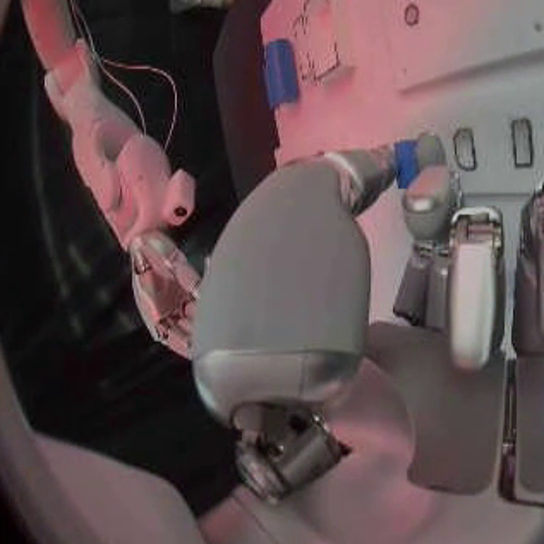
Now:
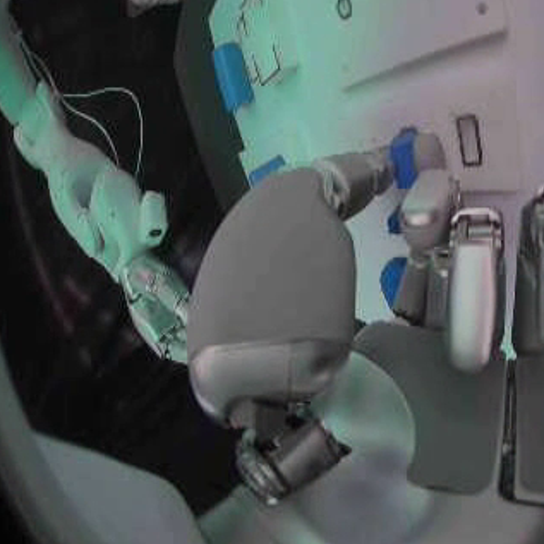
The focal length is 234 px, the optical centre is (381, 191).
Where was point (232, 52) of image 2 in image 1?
[285, 48]
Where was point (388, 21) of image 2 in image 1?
[453, 31]
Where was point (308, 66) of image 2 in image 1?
[365, 66]
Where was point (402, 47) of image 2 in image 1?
[464, 54]
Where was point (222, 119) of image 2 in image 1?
[260, 116]
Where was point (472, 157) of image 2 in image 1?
[524, 158]
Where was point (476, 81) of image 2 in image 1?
[529, 90]
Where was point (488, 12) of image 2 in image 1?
[543, 30]
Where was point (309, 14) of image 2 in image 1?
[374, 18]
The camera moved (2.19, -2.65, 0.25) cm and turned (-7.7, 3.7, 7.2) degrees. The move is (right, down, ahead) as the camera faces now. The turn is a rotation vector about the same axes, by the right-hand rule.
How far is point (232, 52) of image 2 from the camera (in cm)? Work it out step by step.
Match in image 1: (285, 48)
Lens distortion: too large to triangulate
Estimated depth ~ 21.1 cm
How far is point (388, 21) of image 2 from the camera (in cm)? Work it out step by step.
Match in image 1: (453, 31)
Lens distortion: too large to triangulate
Estimated depth ~ 11.8 cm
